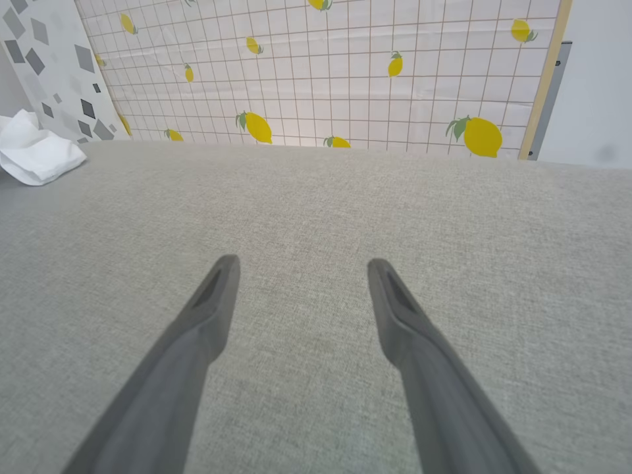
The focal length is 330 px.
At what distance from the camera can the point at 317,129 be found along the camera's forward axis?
2.919 feet

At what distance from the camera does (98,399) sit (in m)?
0.144

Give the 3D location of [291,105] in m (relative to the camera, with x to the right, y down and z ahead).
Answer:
(-0.067, -0.357, 0.876)

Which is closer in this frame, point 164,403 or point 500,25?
point 164,403

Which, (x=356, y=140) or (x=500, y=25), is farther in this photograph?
(x=356, y=140)

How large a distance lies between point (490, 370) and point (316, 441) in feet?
0.261

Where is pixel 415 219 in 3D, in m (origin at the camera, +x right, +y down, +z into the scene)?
(0.070, -0.012, 0.235)

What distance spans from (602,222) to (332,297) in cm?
18.8

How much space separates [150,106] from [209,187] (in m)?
0.954

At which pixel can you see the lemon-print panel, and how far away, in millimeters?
[330,73], 795 millimeters

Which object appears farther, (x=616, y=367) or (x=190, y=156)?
(x=190, y=156)

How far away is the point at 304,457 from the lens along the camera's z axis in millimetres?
123

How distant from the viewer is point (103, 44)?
0.956 metres

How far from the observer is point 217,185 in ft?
0.986

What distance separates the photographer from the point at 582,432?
0.123 meters

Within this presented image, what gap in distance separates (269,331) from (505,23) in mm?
760

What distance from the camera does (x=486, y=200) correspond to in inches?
9.94

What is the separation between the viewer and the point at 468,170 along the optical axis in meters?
0.296

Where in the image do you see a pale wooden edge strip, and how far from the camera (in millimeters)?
(546,81), 666 millimeters
